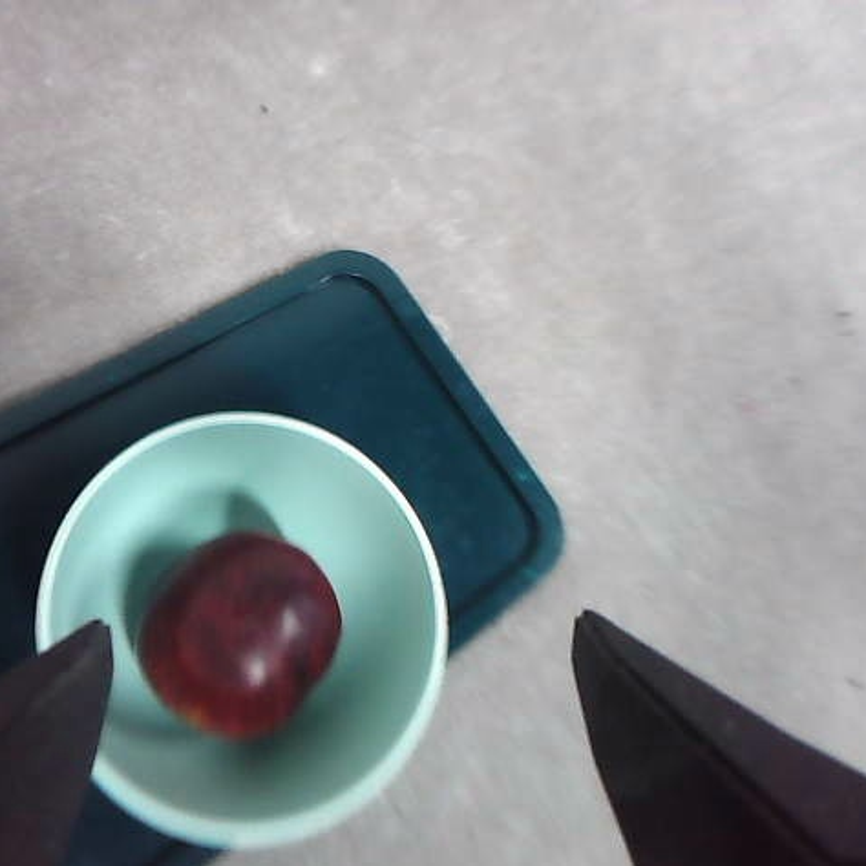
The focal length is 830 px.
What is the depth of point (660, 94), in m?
0.467
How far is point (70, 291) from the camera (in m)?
0.320
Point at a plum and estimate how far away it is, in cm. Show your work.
Location: (243, 634)
Edges: (181, 715), (303, 552)
Size in pixels = sqrt((303 - 181)**2 + (715 - 552)**2) = 204 px
Actual size ~ 6.0 cm
Depth = focal length * actual size / size in pixels = 830 * 6.0 / 204 = 24.4 cm
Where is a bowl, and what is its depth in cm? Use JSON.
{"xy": [413, 549], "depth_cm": 27.3}
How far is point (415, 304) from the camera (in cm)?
36.1
